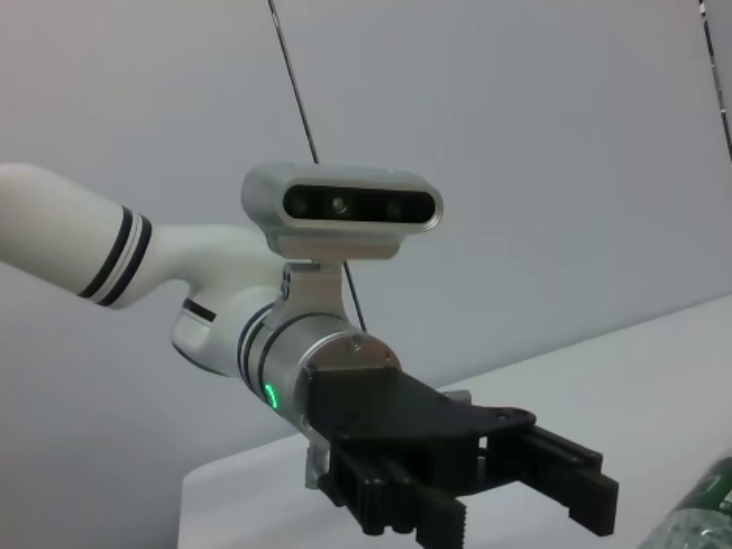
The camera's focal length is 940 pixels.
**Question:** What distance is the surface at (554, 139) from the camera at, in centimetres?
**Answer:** ~91.1 cm

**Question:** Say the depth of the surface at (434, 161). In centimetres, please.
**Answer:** ~89.7 cm

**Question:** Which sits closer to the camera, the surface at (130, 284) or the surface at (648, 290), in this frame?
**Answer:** the surface at (130, 284)

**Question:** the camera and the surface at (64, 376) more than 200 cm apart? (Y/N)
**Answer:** N

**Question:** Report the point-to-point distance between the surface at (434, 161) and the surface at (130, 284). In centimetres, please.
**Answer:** ~41.9 cm

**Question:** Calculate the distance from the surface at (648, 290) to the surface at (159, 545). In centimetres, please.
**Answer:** ~53.5 cm

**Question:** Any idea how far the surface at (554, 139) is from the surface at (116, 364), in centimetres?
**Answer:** ~46.3 cm

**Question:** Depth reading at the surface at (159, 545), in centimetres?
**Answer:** ~89.7 cm

